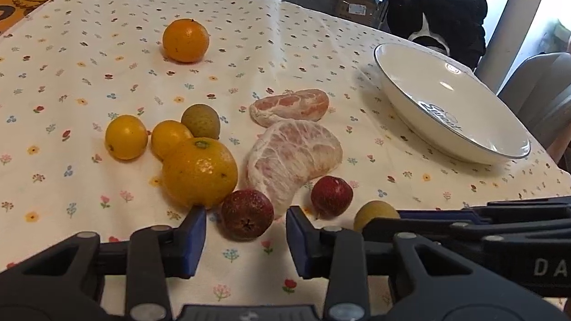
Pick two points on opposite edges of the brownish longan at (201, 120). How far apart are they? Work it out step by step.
Real size ≈ 2.4 cm
Edges: (181, 118), (220, 123)
Size in pixels = √((220 − 181)² + (123 − 118)²) = 39 px
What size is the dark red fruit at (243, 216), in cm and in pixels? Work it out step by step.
Real size ≈ 3.0 cm
Edges: (224, 236), (265, 195)
Size in pixels = √((265 − 224)² + (236 − 195)²) = 58 px
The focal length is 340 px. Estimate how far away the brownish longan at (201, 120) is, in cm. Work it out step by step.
Depth = focal length × real size ÷ size in pixels = 340 × 2.4 ÷ 39 = 20.9 cm
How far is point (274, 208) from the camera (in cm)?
17.7
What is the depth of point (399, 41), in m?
0.542
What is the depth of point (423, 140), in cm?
28.6
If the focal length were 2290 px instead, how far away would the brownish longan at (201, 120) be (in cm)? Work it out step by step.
Depth = focal length × real size ÷ size in pixels = 2290 × 2.4 ÷ 39 = 140.9 cm
